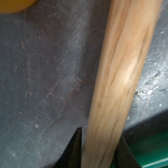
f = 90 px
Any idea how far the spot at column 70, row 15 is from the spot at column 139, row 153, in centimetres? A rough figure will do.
Around 13 cm.

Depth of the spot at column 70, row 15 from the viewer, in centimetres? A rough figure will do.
Maybe 8 cm.

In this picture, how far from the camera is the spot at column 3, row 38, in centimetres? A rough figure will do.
It's roughly 10 cm from the lens.

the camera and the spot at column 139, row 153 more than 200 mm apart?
nope

